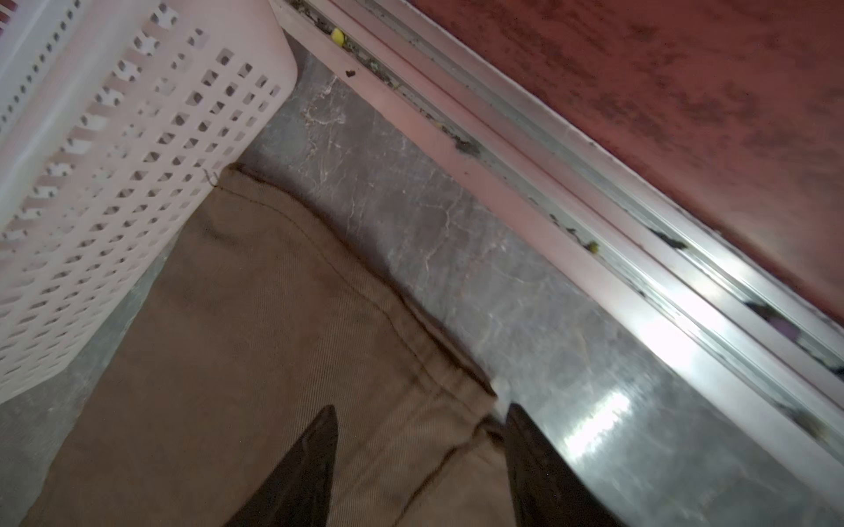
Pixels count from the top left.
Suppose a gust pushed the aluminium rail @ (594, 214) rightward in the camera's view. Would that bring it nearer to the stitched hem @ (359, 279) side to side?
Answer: no
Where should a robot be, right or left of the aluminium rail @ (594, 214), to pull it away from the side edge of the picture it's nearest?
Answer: left
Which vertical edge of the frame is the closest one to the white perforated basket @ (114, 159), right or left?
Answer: left
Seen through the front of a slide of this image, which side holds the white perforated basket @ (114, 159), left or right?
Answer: left
